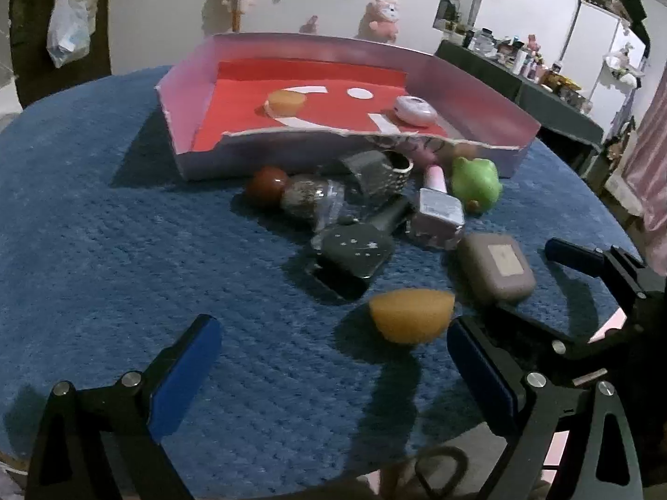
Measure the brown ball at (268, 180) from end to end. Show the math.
True size ≈ 2.5 cm
Endpoints: (258, 206), (274, 166)
Size in the image = √((274 - 258)² + (206 - 166)²) = 43 px
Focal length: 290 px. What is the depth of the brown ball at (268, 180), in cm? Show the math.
Distance from the camera = focal length · true size / size in the image = 290 · 2.5 / 43 = 16.9 cm
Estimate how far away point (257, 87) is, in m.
0.303
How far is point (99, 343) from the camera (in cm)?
9.4
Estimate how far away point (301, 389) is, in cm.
10.5
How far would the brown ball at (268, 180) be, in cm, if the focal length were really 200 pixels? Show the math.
Distance from the camera = focal length · true size / size in the image = 200 · 2.5 / 43 = 11.6 cm
